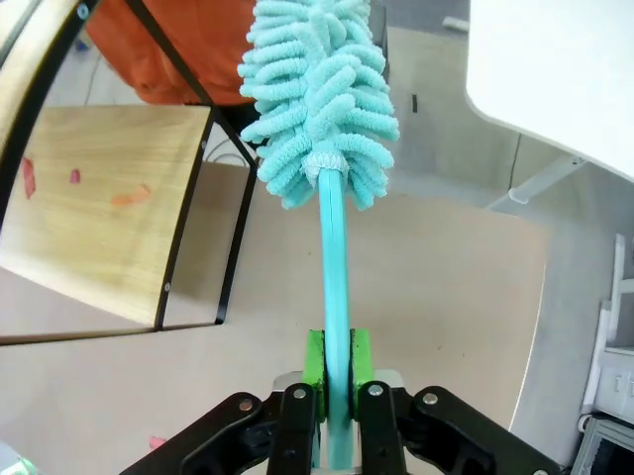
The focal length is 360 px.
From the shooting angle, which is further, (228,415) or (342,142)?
(342,142)

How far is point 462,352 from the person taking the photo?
0.393 meters

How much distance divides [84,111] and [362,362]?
37.6 cm

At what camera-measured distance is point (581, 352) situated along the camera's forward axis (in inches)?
43.24

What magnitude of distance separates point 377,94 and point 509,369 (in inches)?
15.42

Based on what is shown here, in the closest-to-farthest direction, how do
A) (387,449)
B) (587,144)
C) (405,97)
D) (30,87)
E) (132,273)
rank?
(387,449)
(30,87)
(132,273)
(587,144)
(405,97)

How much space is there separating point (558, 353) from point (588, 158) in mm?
1022

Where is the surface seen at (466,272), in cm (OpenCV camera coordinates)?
(18.3, 3.3, 40.7)

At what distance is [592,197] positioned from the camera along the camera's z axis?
1.177m

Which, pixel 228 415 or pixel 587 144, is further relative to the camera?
pixel 587 144

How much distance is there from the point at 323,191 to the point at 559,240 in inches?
55.30

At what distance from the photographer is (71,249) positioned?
0.942 ft

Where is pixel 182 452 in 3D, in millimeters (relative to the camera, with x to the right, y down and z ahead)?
(-35, 56, 80)

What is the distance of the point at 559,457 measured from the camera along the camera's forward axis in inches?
41.11

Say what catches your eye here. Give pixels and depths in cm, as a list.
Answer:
- teal duster (323, 90): 12.9 cm

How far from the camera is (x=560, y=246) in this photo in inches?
45.85

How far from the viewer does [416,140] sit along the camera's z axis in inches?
50.87

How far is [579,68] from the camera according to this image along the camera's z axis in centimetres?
44.5
